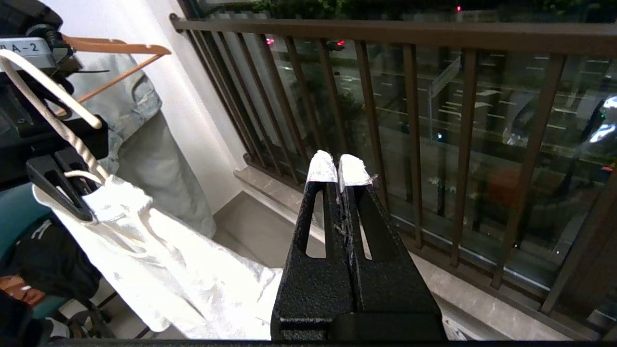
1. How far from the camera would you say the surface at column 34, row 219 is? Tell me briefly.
Depth: 889mm.
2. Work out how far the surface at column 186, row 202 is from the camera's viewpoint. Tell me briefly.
I'd say 912mm.
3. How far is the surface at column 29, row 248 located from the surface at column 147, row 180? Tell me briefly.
approx 366mm
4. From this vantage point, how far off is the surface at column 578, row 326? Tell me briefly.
Close to 783mm.
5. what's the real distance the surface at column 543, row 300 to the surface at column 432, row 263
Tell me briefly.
Roughly 310mm.
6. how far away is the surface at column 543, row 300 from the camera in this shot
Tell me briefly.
Depth: 832mm.
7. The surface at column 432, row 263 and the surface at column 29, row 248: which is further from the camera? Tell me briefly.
It would be the surface at column 432, row 263.
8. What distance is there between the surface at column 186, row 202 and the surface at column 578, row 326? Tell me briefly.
Straight line: 1101mm.
